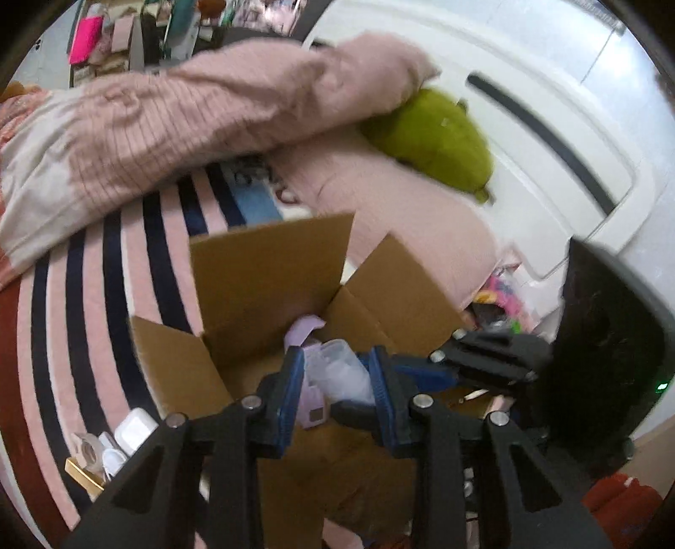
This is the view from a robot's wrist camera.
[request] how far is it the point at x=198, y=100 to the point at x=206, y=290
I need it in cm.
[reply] 31.6
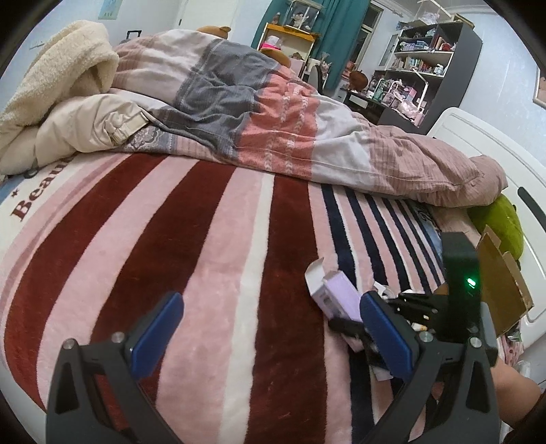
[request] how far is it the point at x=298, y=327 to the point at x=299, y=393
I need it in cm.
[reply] 7.1
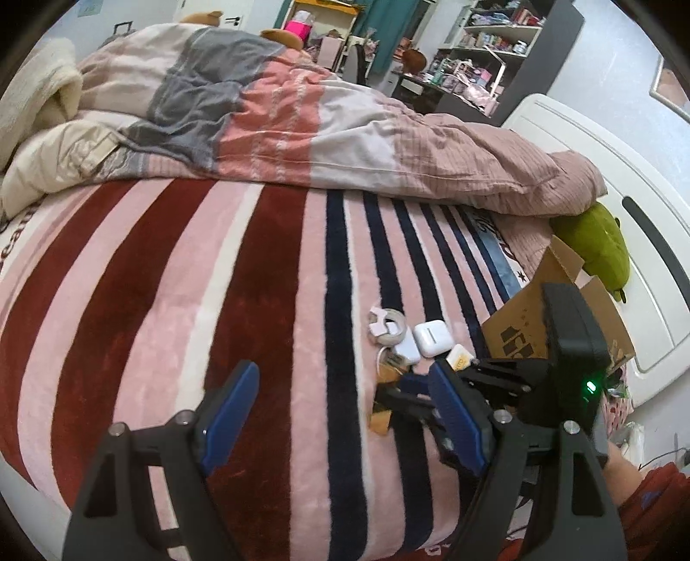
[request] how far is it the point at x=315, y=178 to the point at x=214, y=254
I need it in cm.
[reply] 22.4
